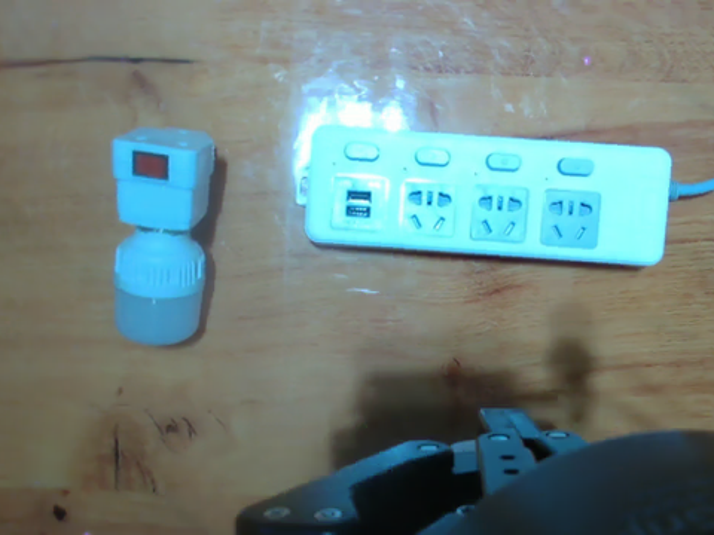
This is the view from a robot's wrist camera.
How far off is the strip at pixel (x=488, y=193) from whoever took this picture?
38.5 cm
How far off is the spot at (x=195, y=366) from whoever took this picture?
43.3 cm
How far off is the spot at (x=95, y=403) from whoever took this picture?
43.7 cm
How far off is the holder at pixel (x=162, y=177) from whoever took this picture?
35.0 cm
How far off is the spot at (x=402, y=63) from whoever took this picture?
42.3 cm
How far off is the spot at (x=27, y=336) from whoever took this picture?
43.7 cm
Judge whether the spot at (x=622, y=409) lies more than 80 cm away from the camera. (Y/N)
N
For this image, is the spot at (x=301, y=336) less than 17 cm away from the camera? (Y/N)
N
